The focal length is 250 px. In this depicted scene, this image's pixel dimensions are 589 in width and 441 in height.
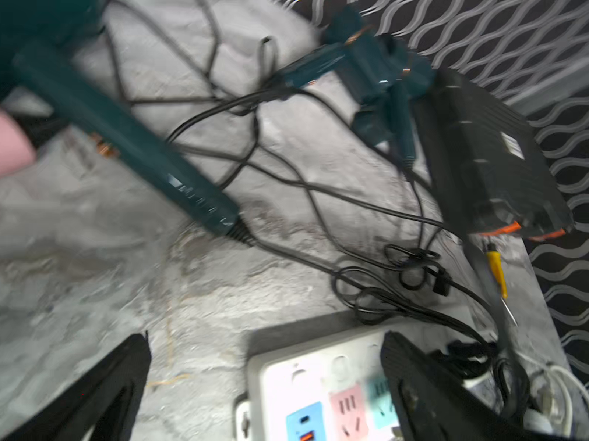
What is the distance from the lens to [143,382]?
3.56 inches

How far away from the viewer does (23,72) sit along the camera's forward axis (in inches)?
5.03

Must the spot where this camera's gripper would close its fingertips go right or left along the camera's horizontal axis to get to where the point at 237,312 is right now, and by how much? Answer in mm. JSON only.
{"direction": "left", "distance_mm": 37}

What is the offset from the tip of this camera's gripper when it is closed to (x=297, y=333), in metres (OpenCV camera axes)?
(0.013, 0.050, 0.135)

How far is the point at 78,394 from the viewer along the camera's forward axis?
0.061 m

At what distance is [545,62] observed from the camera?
0.584 m

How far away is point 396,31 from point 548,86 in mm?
429

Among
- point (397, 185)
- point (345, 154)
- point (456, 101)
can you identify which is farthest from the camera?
point (456, 101)

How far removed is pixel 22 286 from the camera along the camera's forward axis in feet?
0.434

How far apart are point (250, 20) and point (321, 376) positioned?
0.387m

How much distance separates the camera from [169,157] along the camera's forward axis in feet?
0.548

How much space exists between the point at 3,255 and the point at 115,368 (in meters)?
0.135

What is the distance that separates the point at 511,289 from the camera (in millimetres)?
510

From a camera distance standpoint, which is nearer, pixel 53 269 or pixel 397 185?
pixel 53 269

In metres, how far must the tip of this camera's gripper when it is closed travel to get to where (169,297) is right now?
0.116

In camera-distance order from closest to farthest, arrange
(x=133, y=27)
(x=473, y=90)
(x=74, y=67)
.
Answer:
(x=74, y=67) → (x=133, y=27) → (x=473, y=90)

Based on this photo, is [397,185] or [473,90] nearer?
[397,185]

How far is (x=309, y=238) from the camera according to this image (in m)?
0.269

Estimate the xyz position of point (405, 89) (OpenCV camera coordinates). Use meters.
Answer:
(0.176, -0.199, 0.410)

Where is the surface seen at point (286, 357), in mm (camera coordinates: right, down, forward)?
(-7, 95, 189)

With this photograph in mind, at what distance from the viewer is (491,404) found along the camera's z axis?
0.367 meters

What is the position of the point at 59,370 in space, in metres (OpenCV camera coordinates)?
(-0.139, 0.083, 0.134)

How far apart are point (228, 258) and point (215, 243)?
0.017 metres

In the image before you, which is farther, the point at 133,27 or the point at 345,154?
the point at 345,154

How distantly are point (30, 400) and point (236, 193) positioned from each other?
18.3cm

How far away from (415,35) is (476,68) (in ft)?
0.624

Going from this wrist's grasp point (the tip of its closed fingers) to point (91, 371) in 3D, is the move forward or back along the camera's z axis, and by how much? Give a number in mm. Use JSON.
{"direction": "back", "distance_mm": 28}
